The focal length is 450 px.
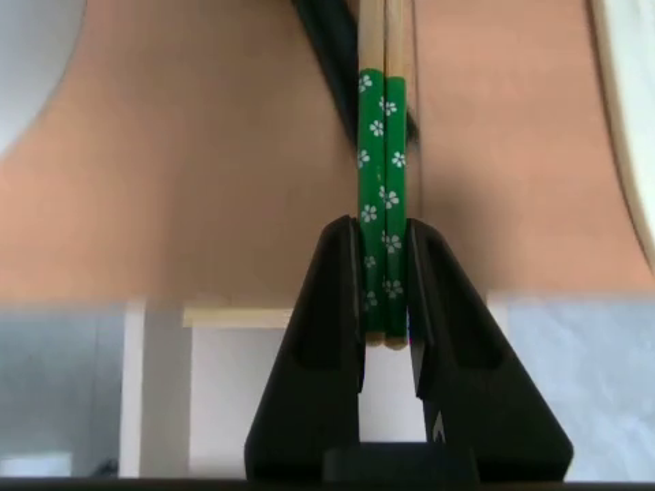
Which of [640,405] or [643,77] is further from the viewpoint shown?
[640,405]

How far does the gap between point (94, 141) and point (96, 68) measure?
0.086ft

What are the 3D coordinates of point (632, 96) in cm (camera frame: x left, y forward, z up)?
(-10.5, 15.0, 5.2)

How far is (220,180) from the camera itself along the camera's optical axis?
0.156 m

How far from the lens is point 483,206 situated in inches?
6.04

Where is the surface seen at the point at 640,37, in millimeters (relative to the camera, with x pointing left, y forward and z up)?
(-111, 154, 74)

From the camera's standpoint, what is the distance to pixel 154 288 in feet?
0.493

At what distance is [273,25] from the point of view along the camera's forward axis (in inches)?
6.43

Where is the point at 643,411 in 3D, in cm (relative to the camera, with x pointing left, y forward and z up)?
(-62.2, 85.5, -32.7)

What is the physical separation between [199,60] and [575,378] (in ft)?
3.088

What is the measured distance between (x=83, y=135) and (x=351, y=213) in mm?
95

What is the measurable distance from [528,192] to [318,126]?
3.04 inches

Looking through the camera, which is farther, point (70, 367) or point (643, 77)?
point (70, 367)

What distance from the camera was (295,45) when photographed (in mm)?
162

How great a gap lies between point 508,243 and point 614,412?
925 mm

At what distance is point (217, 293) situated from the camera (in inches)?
5.94

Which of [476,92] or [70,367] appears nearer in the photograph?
[476,92]

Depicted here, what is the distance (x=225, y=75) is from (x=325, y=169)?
49mm

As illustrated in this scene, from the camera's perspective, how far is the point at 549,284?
15.0 cm

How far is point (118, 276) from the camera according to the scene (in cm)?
15.1

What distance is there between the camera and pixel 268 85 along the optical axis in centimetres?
16.0
